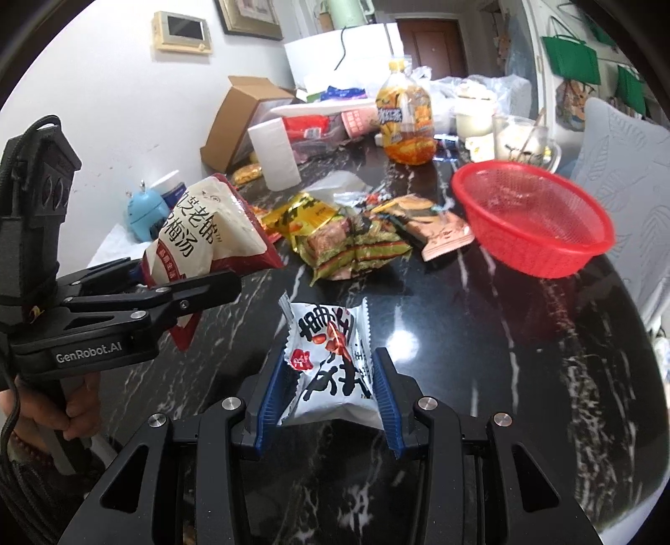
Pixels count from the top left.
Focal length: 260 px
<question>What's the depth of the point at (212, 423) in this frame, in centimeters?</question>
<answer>That's 6.3 cm.</answer>
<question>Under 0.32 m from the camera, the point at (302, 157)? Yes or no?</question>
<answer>no</answer>
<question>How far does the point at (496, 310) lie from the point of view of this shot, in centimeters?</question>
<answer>16.9 cm from the camera.</answer>
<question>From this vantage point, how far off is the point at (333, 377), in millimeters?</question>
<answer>Roughly 101 mm.</answer>
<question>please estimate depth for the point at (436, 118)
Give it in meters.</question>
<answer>I'd estimate 0.444 m.</answer>
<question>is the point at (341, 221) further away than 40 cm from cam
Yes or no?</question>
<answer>no</answer>
